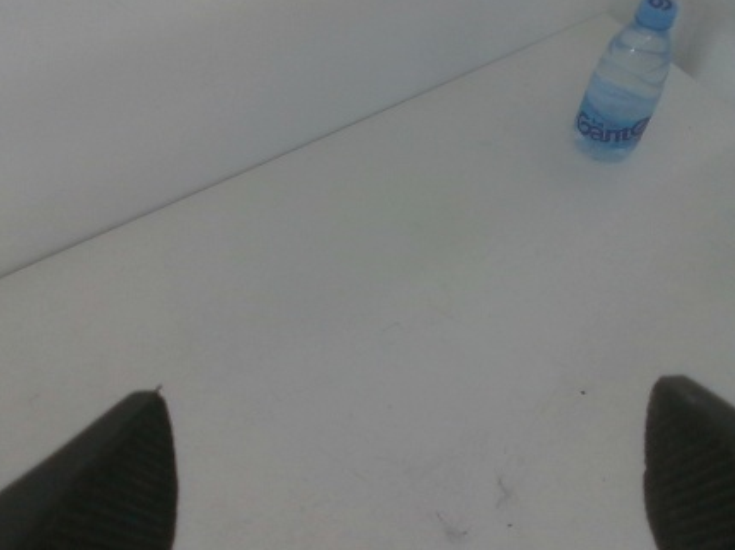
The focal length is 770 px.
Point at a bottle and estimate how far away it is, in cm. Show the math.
Location: (635, 62)
Edge pixels: (597, 65), (661, 89)
Size in pixels = √((661 − 597)² + (89 − 65)²) = 68 px
Physical size ≈ 6.0 cm
Depth = focal length × physical size / size in pixels = 770 × 6.0 / 68 = 67.9 cm
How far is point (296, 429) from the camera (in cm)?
58.5
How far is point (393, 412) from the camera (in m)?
0.60
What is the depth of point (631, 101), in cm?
68.3
